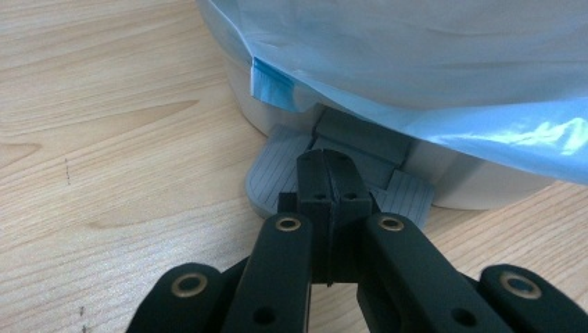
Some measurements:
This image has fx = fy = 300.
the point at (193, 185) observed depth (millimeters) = 128
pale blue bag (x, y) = (429, 77)
